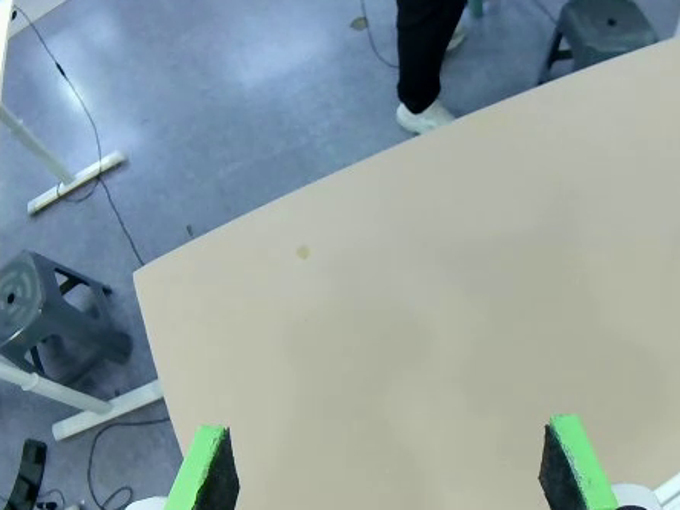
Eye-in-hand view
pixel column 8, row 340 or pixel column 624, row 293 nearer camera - Pixel column 624, row 293.
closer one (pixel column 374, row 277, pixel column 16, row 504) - Pixel column 374, row 277.
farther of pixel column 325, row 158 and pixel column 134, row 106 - Pixel column 134, row 106.
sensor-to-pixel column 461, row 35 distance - 2.1 metres.
